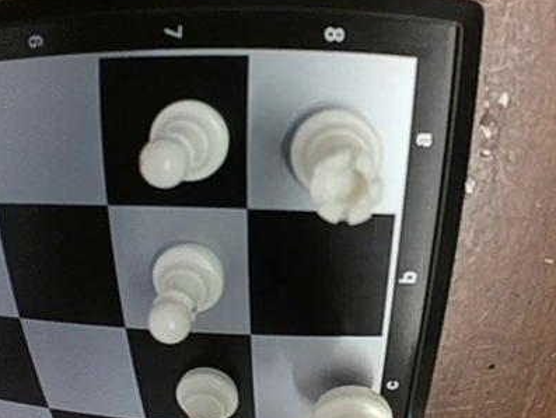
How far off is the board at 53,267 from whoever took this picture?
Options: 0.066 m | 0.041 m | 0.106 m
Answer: 0.106 m
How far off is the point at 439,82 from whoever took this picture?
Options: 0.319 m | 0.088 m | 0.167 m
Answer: 0.088 m
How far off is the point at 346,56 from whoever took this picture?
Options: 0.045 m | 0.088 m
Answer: 0.088 m
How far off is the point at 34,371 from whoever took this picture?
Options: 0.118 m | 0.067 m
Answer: 0.118 m
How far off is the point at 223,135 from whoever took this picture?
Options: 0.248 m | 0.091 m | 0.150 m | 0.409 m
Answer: 0.091 m
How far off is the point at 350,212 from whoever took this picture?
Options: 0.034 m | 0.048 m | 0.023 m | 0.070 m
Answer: 0.070 m
